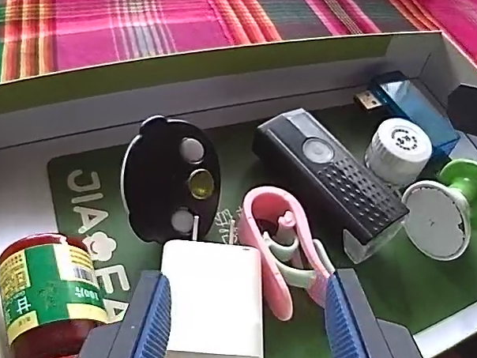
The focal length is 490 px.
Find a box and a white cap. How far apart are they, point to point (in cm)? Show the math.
Box: pixel (46, 143), depth ≈ 19.4 cm
White cap: pixel (401, 150), depth ≈ 20.1 cm
Offset in the image plane ≈ 15.1 cm
Depth offset = 20.1 − 19.4 = 0.7 cm
Total distance = √(offset in the image plane² + depth offset²) = √(15.1² + 0.7²) = 15.1 cm
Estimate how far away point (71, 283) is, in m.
0.126
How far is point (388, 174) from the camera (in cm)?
20.5
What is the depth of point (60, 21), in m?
0.256
